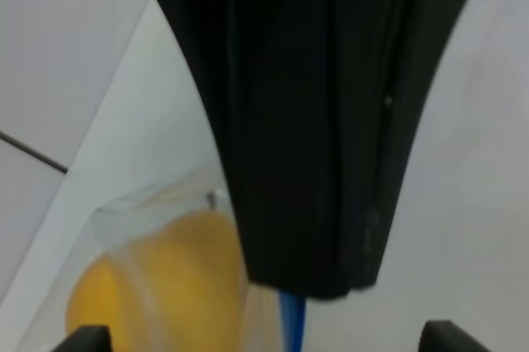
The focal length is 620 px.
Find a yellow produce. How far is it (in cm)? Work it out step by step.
Pixel: (188, 280)
Endpoints: (73, 290), (241, 309)
Size in pixels = √((241 - 73)² + (309 - 290)²) = 169 px
Real size ≈ 7.2 cm
Depth = focal length × real size / size in pixels = 620 × 7.2 / 169 = 26.4 cm
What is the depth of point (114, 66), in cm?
52.2
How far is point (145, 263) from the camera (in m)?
0.260
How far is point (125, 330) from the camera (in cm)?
24.8
